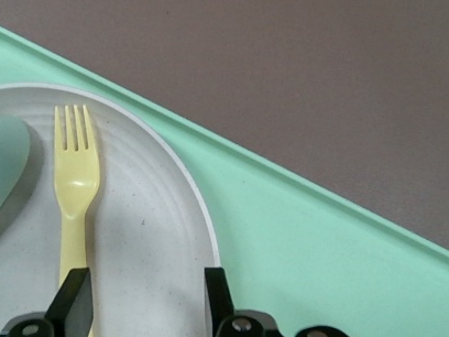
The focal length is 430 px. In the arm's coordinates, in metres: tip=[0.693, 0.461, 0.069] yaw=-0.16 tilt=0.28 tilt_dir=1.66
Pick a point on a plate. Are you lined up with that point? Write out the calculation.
Plate: at (152, 241)
Where the gripper would land: (159, 272)
Gap right in the image ≈ -0.003 m
Gap up in the image ≈ 0.015 m
Image right, in the arm's axes = (cos(yaw), sin(yaw)) = (cos(-0.16), sin(-0.16)) = (0.987, -0.159)
Image up, in the arm's axes = (-sin(yaw), cos(yaw)) = (0.159, 0.987)
Move = gap right × image right + gap up × image up = -0.003 × (0.987, -0.159) + 0.015 × (0.159, 0.987) = (-0.001, 0.015) m
Goal = tip + move = (0.693, 0.461) + (-0.001, 0.015) = (0.692, 0.476) m
Distance to move = √((-0.001)² + 0.015²) = 0.015 m
Lined up (within 0.02 m)? 0.015 < 0.02, so yes
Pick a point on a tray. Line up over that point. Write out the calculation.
Tray: at (310, 260)
Where the gripper would land: (159, 272)
Gap right in the image ≈ 0.077 m
Gap up in the image ≈ 0.003 m
Image right, in the arm's axes = (cos(yaw), sin(yaw)) = (cos(-0.16), sin(-0.16)) = (0.987, -0.159)
Image up, in the arm's axes = (-sin(yaw), cos(yaw)) = (0.159, 0.987)
Move = gap right × image right + gap up × image up = 0.077 × (0.987, -0.159) + 0.003 × (0.159, 0.987) = (0.076, -0.009) m
Goal = tip + move = (0.693, 0.461) + (0.076, -0.009) = (0.769, 0.452) m
Distance to move = √(0.076² + (-0.009)²) = 0.077 m
Already lined up (within 0.02 m)? 0.077 ≥ 0.02, so no
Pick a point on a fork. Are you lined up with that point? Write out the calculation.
Fork: at (76, 166)
Where the gripper would land: (159, 272)
Gap right in the image ≈ -0.040 m
Gap up in the image ≈ 0.051 m
Image right, in the arm's axes = (cos(yaw), sin(yaw)) = (cos(-0.16), sin(-0.16)) = (0.987, -0.159)
Image up, in the arm's axes = (-sin(yaw), cos(yaw)) = (0.159, 0.987)
Move = gap right × image right + gap up × image up = -0.040 × (0.987, -0.159) + 0.051 × (0.159, 0.987) = (-0.031, 0.057) m
Goal = tip + move = (0.693, 0.461) + (-0.031, 0.057) = (0.662, 0.518) m
Distance to move = √((-0.031)² + 0.057²) = 0.065 m
Lined up (within 0.02 m)? 0.065 ≥ 0.02, so no
